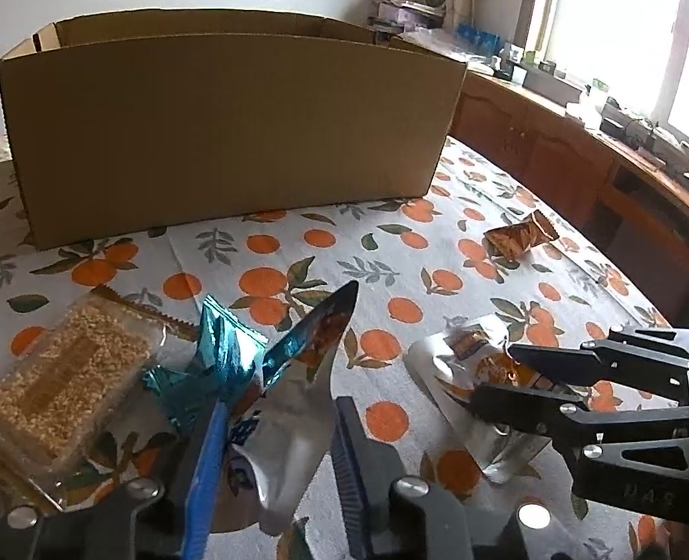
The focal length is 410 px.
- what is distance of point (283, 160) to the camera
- 0.252 m
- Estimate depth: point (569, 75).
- 1.537 m
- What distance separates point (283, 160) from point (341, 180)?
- 0.051 m
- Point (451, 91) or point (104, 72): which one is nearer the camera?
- point (104, 72)
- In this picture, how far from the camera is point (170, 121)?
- 0.194 m
